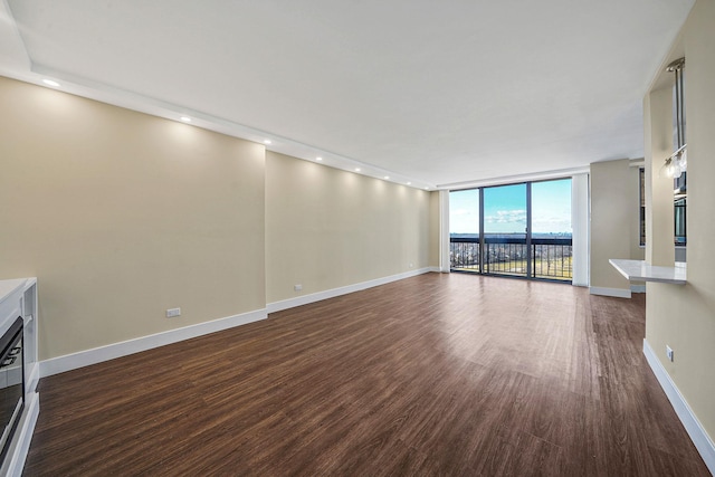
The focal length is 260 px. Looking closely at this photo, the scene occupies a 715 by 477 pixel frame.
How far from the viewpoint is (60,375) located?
2.41 m

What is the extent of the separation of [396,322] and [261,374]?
201cm

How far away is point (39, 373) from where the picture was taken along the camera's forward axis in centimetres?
235

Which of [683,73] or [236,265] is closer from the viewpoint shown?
[683,73]

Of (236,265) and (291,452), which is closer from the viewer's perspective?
(291,452)

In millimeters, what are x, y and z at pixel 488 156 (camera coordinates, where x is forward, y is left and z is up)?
(4910, -2444, 1518)

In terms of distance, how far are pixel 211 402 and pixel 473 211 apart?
7.76m

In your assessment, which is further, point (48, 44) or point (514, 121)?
point (514, 121)

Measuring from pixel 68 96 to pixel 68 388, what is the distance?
267 centimetres

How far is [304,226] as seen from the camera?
486 cm

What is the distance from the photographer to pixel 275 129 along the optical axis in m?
3.62

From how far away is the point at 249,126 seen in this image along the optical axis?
11.6ft

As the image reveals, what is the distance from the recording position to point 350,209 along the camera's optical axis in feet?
19.1

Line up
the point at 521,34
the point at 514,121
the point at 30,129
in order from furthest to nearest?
1. the point at 514,121
2. the point at 30,129
3. the point at 521,34

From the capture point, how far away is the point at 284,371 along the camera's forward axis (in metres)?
2.48

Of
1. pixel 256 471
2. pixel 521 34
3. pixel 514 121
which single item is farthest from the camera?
pixel 514 121

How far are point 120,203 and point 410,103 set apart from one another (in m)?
3.29

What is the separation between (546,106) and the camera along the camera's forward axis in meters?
2.96

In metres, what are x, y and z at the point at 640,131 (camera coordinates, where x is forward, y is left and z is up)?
(3.69, -3.97, 1.50)

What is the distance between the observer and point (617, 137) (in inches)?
156

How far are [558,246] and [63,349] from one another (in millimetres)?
8981

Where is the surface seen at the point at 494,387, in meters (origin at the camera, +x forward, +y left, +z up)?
(2.21, -1.14, -1.24)

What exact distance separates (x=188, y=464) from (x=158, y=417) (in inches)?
24.1
